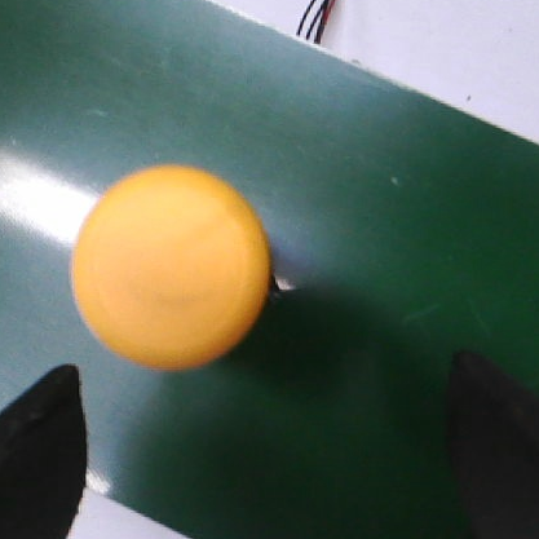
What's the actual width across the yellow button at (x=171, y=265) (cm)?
Looks like 3.4 cm.
